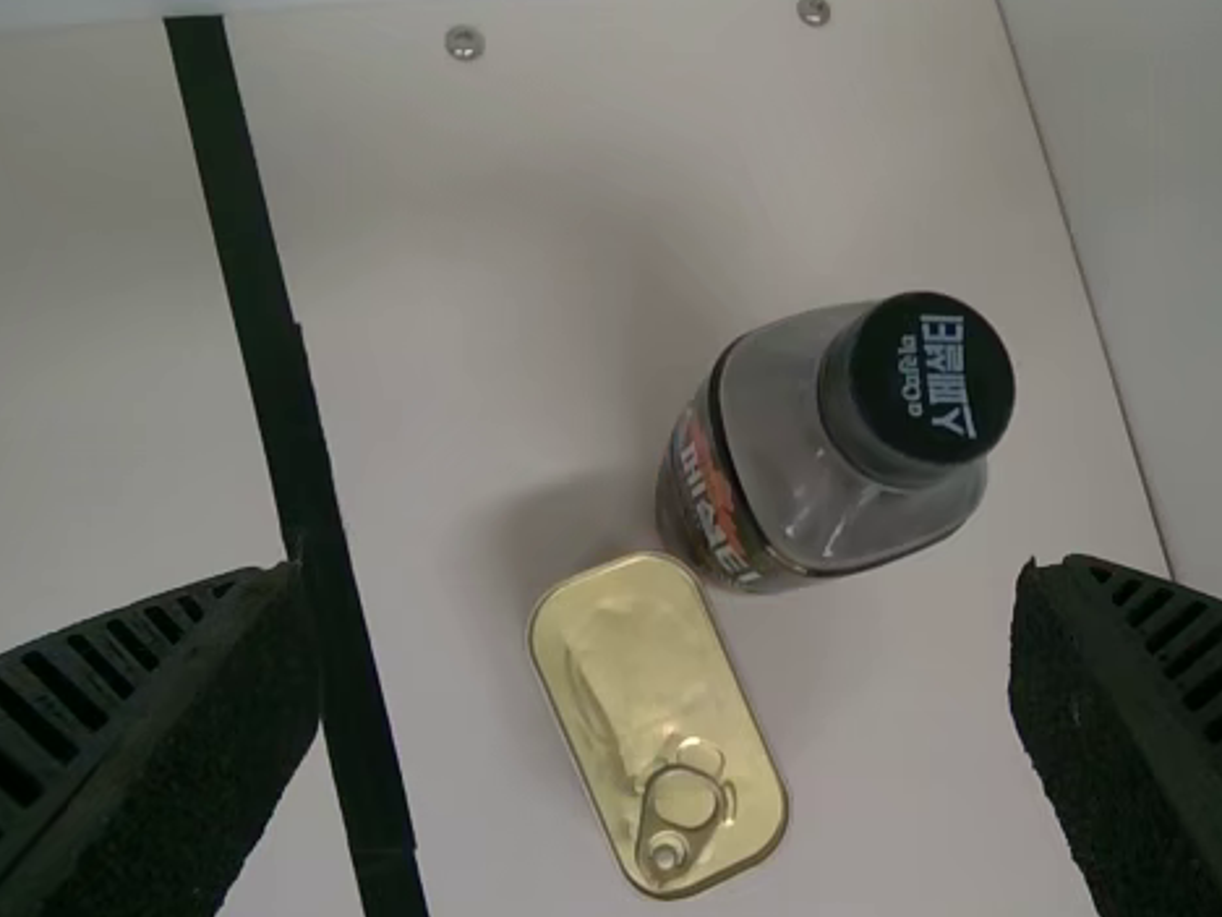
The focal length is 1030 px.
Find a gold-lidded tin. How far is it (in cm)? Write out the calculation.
Pixel: (651, 709)
Edge pixels: (593, 571), (723, 877)
Apparent size = sqrt((723 - 593)**2 + (877 - 571)**2) = 332 px
True size ~ 9.8 cm
Distance = focal length * true size / apparent size = 1030 * 9.8 / 332 = 30.4 cm
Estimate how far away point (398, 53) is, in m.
0.37
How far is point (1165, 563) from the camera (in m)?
0.42
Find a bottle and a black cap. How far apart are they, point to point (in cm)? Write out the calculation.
Bottle: pixel (826, 453), depth ~ 23.0 cm
Black cap: pixel (925, 369), depth ~ 21.5 cm
Difference across the image ~ 2.5 cm
Depth difference = 23.0 - 21.5 = 1.5 cm
Straight-line distance = sqrt(difference across the image**2 + depth difference**2) = sqrt(2.5**2 + 1.5**2) = 2.9 cm
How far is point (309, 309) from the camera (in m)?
0.34
